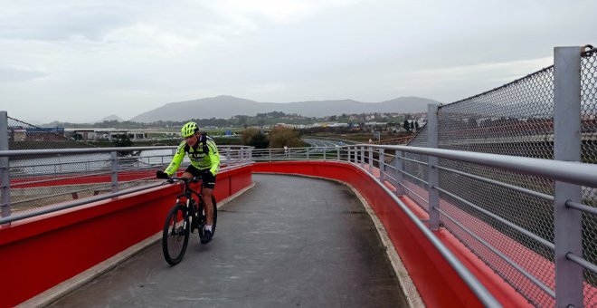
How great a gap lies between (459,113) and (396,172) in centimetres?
243

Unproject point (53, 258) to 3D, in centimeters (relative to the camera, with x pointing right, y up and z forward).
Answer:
(-260, -111, 498)

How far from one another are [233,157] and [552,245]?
1423cm

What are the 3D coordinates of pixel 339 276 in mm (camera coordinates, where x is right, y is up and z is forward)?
(477, -1419, 5430)

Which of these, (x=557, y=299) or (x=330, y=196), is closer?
(x=557, y=299)

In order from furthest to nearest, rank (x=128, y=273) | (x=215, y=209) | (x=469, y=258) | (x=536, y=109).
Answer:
1. (x=215, y=209)
2. (x=128, y=273)
3. (x=469, y=258)
4. (x=536, y=109)

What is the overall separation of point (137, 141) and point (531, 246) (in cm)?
1049

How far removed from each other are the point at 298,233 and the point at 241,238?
39.9 inches

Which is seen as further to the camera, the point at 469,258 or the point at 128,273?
the point at 128,273

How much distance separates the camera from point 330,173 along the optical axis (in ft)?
71.1

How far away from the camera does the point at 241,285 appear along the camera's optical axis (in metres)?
5.09

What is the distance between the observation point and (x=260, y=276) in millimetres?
5422

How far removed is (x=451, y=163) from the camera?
4.79 metres

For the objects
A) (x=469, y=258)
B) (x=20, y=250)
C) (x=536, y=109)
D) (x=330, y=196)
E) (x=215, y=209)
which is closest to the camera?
(x=536, y=109)

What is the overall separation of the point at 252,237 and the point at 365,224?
232 cm

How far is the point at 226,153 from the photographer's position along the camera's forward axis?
14.3 metres

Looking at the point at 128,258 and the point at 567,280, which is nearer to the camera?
the point at 567,280

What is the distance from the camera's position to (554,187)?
2098 mm

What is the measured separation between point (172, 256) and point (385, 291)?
2.64 m

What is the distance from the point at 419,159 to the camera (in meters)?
7.27

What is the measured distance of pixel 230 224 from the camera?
8.73m

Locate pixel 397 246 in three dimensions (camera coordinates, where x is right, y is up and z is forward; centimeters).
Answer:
(136, -127, 642)

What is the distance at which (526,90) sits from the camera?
9.15 ft
